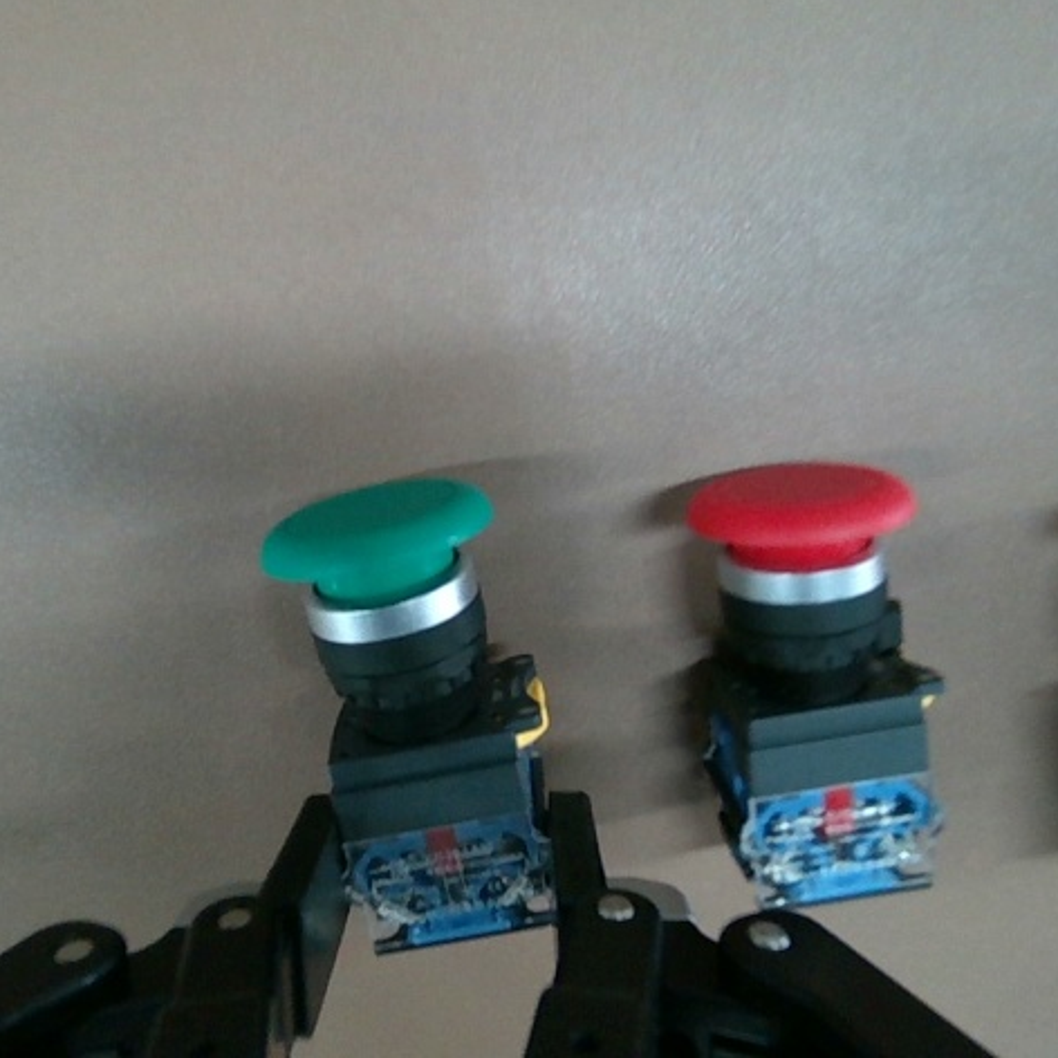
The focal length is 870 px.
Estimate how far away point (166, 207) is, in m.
0.157
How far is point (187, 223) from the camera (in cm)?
15.8
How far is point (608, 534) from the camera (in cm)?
17.1
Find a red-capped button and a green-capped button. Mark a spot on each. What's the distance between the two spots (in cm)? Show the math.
Red-capped button: pixel (801, 509), depth ≈ 14.9 cm
Green-capped button: pixel (382, 543), depth ≈ 14.2 cm
Gap across the image ≈ 7.1 cm
Depth gap = 14.9 − 14.2 = 0.7 cm
Total distance = √(gap across the image² + depth gap²) = √(7.1² + 0.7²) = 7.1 cm
